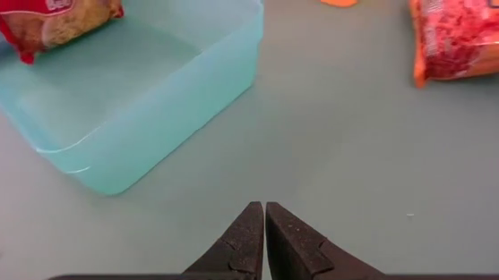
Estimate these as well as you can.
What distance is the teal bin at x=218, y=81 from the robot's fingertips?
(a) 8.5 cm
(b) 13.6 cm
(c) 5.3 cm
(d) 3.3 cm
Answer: (b)
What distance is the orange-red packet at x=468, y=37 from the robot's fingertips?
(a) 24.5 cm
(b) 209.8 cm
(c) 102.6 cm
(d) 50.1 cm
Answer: (a)
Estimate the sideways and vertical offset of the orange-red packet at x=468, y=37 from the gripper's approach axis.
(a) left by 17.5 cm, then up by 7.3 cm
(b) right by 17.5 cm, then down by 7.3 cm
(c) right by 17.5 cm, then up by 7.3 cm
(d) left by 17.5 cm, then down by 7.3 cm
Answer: (c)
